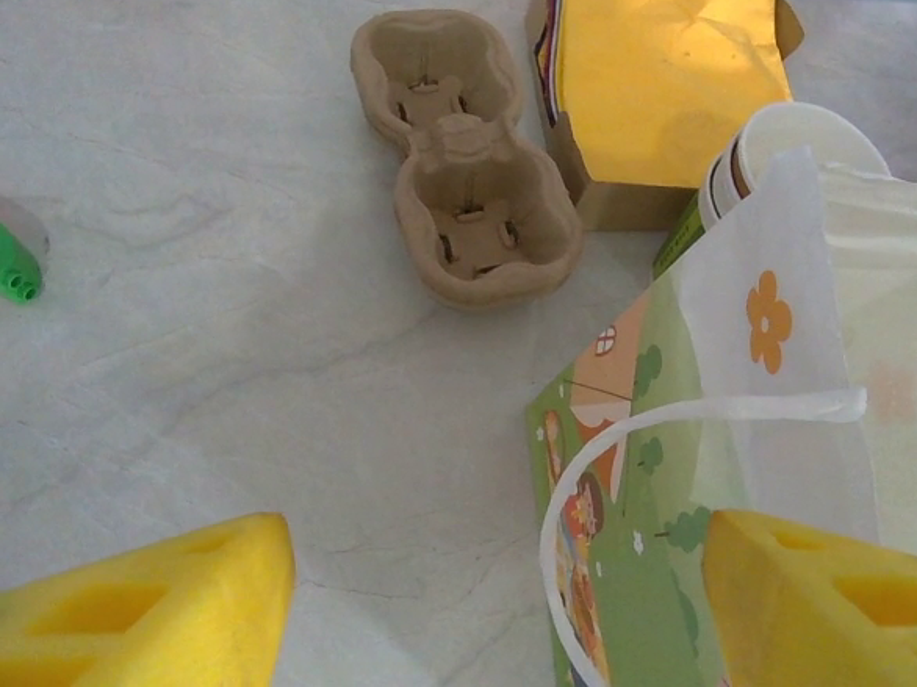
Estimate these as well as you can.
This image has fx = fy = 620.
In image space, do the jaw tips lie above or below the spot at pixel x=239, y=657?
above
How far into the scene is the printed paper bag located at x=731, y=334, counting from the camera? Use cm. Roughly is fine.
17
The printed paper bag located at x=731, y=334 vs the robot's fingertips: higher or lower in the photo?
higher
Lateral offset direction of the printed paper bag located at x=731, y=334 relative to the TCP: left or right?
right
